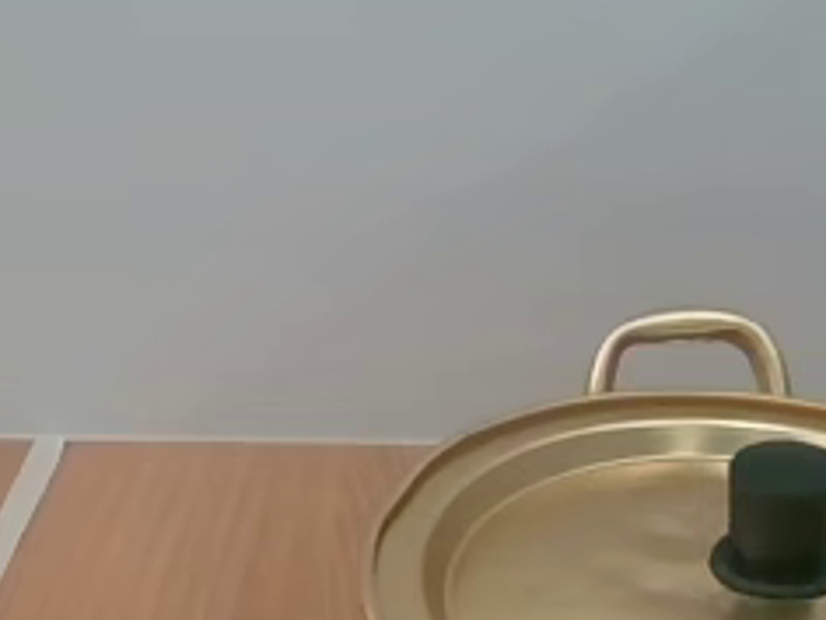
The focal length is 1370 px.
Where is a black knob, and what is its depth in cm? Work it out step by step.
Location: (782, 555)
Edges: (780, 443), (780, 597)
Span in the image = 597 - 443 = 154 px
Actual span ≈ 3.1 cm
Depth = focal length · actual span / span in the image = 1370 · 3.1 / 154 = 27.6 cm
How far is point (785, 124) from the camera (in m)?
0.436
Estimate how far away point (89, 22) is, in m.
0.431
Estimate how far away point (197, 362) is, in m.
0.491
